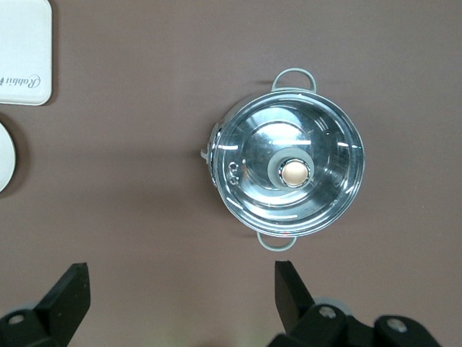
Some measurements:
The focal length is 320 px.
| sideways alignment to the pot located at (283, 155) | Right: 13.5 centimetres. |
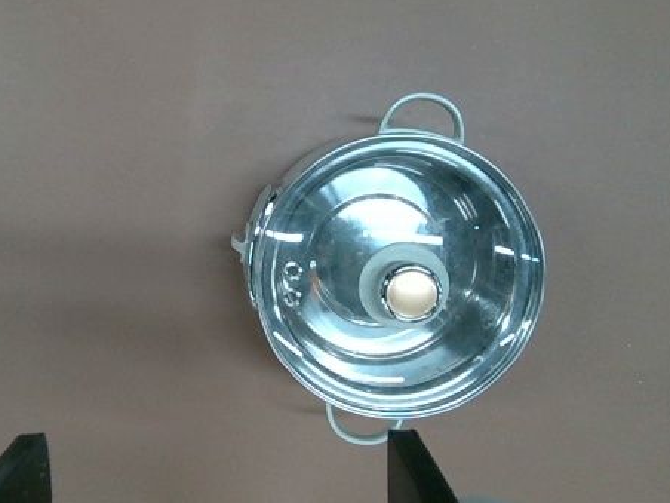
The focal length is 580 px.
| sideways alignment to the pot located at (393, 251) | Right: 12.0 centimetres. |
